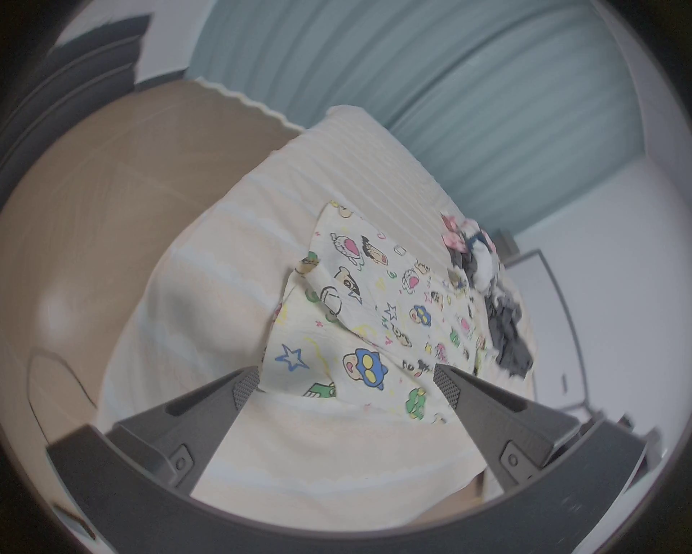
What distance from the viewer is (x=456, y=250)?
0.58m

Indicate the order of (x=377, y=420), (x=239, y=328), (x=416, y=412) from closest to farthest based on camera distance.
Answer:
(x=239, y=328) → (x=377, y=420) → (x=416, y=412)

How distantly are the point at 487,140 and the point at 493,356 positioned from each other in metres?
1.47

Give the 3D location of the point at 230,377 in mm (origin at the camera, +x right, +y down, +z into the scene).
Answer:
(-52, 46, 71)

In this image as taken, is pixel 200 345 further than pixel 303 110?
No

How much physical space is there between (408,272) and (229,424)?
324mm

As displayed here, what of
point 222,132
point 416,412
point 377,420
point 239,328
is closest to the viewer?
point 239,328

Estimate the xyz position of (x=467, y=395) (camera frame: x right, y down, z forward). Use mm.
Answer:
(51, 49, 61)

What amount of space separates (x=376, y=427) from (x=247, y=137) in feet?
4.34

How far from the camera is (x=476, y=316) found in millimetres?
452

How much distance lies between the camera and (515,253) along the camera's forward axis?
1.51 m

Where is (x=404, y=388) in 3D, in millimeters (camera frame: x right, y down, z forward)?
(74, 140, 206)

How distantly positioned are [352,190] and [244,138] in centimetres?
96.9

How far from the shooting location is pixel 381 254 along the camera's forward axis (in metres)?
0.31

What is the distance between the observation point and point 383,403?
171mm

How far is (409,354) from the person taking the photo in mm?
206

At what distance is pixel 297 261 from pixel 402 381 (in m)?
0.20

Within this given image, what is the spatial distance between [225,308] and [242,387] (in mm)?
95

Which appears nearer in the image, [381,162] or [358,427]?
[358,427]

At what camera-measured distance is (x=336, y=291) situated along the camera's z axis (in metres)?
0.18

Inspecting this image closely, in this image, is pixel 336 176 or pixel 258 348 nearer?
pixel 258 348

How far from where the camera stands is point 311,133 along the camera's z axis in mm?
397

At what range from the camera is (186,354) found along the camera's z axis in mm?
114
